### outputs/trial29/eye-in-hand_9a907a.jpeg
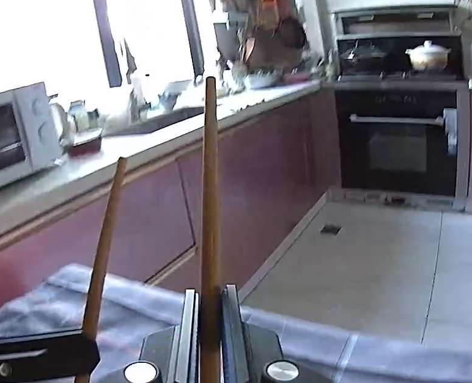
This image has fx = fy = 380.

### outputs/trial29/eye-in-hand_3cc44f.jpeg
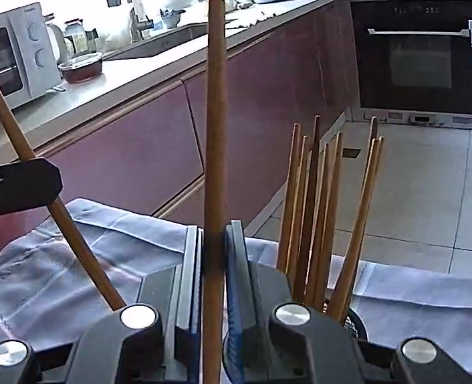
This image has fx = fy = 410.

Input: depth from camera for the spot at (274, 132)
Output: 1.64 m
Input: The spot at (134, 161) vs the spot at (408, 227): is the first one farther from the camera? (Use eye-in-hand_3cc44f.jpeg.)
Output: No
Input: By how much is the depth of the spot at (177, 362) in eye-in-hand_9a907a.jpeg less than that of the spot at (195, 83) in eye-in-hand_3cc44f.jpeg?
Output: 1.09 m
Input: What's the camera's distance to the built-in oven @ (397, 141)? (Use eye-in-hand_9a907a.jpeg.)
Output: 2.06 m
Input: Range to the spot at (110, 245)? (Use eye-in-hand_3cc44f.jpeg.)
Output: 0.51 m
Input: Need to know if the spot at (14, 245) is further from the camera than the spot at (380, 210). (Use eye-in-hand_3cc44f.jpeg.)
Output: No
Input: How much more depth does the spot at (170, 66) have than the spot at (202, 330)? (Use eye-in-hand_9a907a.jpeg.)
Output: 2.02 m
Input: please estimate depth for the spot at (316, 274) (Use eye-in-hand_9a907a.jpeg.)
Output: 1.71 m
